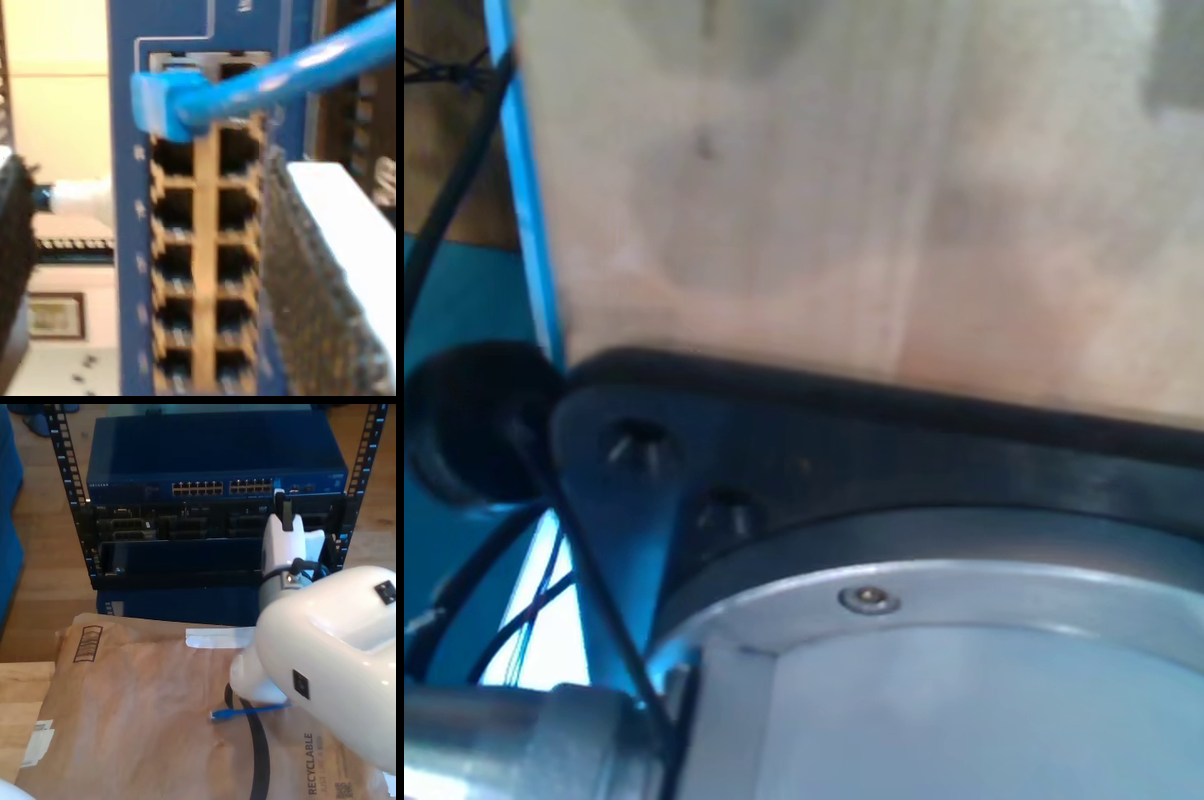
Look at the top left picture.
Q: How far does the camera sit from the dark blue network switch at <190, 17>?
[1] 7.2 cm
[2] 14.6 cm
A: [2] 14.6 cm
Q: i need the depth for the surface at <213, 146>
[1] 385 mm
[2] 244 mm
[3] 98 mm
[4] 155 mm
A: [4] 155 mm
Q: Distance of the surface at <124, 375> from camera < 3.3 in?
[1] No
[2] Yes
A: [1] No
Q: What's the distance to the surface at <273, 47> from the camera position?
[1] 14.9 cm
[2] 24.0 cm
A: [1] 14.9 cm
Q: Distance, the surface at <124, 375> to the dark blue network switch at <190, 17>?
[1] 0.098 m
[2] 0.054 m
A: [1] 0.098 m
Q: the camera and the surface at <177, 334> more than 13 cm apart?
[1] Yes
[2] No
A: [1] Yes
